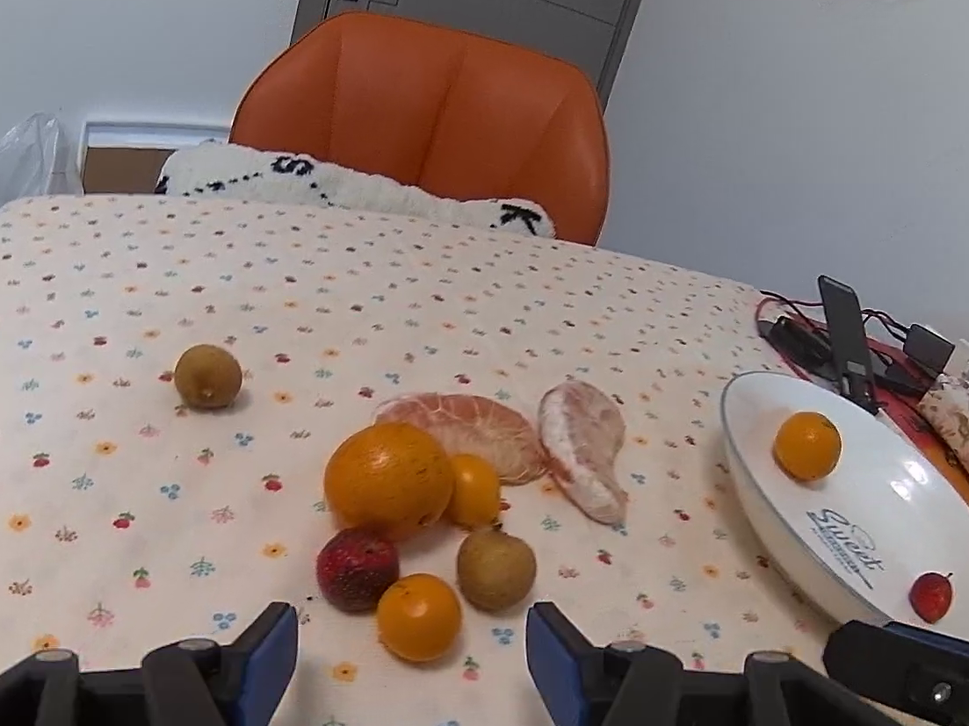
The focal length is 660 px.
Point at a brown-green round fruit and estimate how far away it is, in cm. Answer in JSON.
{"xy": [206, 371], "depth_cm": 24.9}
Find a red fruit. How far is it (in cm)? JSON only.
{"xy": [357, 562], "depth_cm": 19.4}
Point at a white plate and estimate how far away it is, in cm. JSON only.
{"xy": [855, 534], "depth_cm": 29.6}
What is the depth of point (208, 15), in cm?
124.5
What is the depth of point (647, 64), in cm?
142.9
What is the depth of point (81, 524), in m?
0.199
